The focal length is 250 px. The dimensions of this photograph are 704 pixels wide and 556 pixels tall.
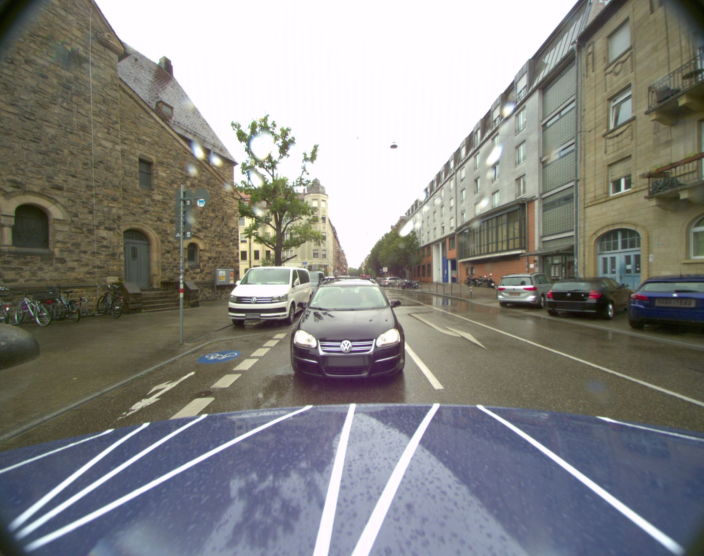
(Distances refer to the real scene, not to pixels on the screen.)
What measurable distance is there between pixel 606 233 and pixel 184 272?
918 inches

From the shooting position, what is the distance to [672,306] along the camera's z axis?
604cm

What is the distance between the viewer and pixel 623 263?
1322 cm

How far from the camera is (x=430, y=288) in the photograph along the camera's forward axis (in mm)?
28764

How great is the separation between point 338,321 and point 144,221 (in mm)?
12571

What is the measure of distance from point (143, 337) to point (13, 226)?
6.09m

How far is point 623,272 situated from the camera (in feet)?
43.4

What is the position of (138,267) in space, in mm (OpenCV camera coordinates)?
(-10107, -642, 11605)

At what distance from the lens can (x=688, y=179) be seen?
33.0 ft

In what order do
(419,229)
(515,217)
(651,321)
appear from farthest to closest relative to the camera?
(419,229)
(515,217)
(651,321)

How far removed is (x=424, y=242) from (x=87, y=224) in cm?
4672

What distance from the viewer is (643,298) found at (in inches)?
256

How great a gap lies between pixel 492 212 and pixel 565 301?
657 inches

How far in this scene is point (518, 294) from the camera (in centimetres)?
1128

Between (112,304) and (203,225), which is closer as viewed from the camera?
(112,304)

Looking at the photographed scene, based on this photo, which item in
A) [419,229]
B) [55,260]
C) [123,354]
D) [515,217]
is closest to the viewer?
[123,354]

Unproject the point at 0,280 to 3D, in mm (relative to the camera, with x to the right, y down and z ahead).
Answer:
(-10550, -12, 7392)

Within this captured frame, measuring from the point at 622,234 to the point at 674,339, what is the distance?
34.1 feet

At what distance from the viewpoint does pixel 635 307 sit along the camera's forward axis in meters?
6.63

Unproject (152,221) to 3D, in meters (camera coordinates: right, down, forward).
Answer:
(-9.67, -2.85, 11.89)

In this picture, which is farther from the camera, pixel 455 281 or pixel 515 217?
pixel 455 281

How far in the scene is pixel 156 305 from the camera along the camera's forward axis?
10543 millimetres

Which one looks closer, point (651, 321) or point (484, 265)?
point (651, 321)
